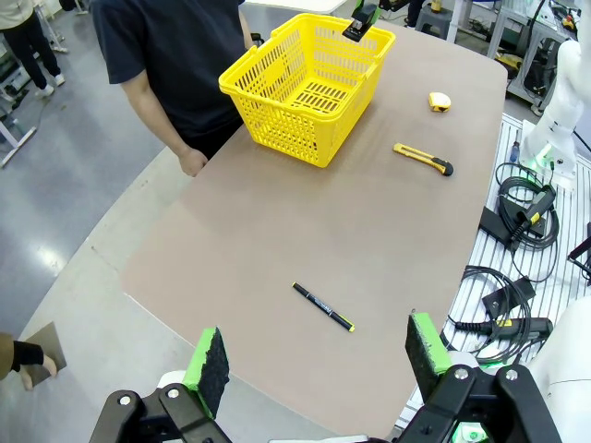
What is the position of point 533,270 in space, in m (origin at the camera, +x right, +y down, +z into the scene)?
(0.618, 0.117, 0.704)

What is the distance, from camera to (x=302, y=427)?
1154mm

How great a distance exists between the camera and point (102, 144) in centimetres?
211.8

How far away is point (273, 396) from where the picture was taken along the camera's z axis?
500mm

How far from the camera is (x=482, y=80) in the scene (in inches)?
33.67

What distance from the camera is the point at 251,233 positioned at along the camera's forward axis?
0.65m

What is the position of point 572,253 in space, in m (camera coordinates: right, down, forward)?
(0.686, 0.069, 0.619)

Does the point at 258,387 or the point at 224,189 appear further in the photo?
the point at 224,189

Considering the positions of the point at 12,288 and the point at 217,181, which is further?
the point at 12,288

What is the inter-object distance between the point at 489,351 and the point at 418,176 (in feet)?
1.38

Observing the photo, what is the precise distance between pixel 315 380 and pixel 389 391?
4.91 inches

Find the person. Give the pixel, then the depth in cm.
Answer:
(176, 65), 73.0 cm

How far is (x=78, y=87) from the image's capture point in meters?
2.58

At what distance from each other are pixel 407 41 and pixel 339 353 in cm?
99.4

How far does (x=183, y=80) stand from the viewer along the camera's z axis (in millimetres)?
775

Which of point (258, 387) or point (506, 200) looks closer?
point (258, 387)

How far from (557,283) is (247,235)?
2.623ft

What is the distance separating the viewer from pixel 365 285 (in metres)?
0.58
